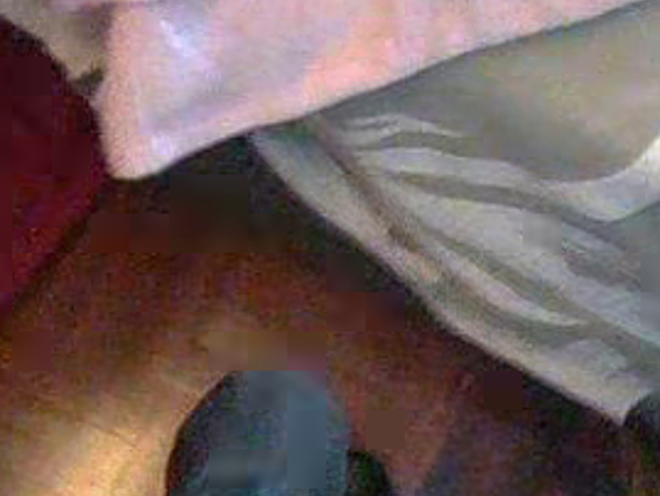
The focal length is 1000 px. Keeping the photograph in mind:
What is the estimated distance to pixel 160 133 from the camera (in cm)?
26.6

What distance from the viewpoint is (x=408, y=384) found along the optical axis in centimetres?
64.0

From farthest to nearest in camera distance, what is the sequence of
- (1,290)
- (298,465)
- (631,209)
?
1. (1,290)
2. (631,209)
3. (298,465)

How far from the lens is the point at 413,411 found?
2.093 ft

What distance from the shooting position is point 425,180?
31.0cm

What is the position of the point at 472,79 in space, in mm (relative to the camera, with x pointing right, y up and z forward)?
(38, 44, 267)

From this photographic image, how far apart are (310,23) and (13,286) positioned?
43.0 cm

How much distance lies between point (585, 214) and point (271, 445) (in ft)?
0.725

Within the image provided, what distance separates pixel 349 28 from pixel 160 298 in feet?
1.386

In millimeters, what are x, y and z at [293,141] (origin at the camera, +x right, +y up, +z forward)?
(-12, 34, 332)

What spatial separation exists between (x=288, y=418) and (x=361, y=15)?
0.596 ft

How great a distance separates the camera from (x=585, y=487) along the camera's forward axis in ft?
2.072

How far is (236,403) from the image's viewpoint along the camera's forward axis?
0.293 feet

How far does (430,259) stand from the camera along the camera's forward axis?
1.196 ft

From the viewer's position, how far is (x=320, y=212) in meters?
0.367

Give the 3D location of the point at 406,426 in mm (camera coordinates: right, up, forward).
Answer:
(49, -117, 637)

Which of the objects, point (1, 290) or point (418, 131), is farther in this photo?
point (1, 290)

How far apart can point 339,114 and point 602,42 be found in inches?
3.11

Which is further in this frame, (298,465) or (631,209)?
(631,209)

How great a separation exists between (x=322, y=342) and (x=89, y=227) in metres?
0.168

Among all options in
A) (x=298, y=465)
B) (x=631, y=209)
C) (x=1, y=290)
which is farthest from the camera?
(x=1, y=290)

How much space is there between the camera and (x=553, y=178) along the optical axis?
0.280 m

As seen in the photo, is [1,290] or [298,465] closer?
[298,465]
